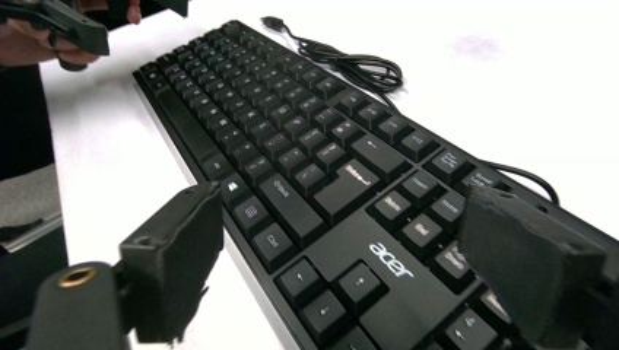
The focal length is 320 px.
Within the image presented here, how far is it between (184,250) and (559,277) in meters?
0.08

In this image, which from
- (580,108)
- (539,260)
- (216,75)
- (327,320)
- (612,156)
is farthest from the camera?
(216,75)

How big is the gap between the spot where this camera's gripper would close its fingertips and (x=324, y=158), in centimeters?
7.6

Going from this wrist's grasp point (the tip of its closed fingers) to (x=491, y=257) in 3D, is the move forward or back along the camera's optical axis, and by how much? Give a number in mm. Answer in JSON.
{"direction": "back", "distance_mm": 32}

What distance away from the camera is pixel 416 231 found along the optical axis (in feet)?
0.48

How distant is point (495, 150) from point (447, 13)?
7.43 inches

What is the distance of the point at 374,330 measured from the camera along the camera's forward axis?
12.6 cm

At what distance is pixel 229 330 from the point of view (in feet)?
0.50

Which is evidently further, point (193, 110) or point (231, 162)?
point (193, 110)

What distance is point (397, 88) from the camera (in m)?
0.25

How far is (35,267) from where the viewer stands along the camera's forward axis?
286 millimetres

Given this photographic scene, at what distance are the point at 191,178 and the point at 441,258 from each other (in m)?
0.17

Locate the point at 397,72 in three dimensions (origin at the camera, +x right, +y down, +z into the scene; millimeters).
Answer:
(70, -81, 247)

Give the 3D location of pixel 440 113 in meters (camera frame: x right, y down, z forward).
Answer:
(0.092, -0.044, 0.221)

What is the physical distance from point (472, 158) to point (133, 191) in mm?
223

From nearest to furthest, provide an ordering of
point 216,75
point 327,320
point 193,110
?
point 327,320
point 193,110
point 216,75

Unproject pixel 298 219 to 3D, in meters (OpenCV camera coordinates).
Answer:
(-0.005, 0.022, 0.164)

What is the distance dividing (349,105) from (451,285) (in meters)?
0.13

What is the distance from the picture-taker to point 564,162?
17.7 cm

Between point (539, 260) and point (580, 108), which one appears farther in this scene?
point (580, 108)

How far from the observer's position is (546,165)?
0.583 ft

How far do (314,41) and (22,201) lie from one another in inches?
59.79

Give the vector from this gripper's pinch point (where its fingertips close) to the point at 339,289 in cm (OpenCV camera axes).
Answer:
(0.5, 4.1, 2.6)

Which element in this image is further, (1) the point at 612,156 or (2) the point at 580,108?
(2) the point at 580,108

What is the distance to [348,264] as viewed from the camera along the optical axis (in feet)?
0.48

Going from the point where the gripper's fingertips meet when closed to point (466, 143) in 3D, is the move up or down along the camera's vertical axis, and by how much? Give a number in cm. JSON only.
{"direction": "up", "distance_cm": 2.9}

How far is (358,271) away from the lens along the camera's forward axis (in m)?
0.14
